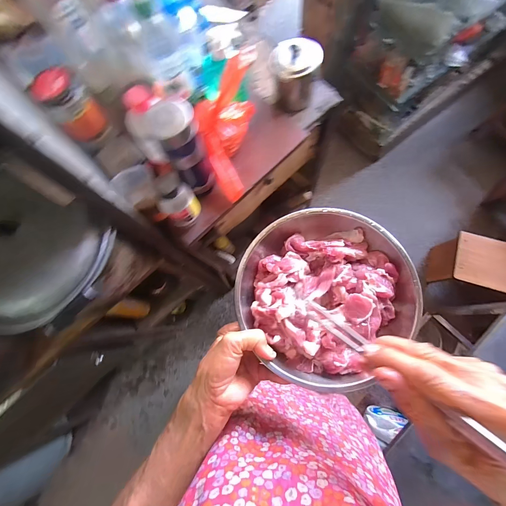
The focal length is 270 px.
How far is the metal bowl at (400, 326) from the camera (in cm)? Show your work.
Endpoints: (233, 300), (423, 300)
Actual size: about 23.1 cm
Size in the image = 423 - 233 = 190 px
Depth = focal length * actual size / size in the image = 270 * 23.1 / 190 = 32.8 cm
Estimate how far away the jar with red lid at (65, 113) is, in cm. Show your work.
Endpoints: (40, 72), (103, 140)
Actual size: about 14.2 cm
Size in the image = sqrt((103 - 40)^2 + (140 - 72)^2) = 93 px
Depth = focal length * actual size / size in the image = 270 * 14.2 / 93 = 41.2 cm
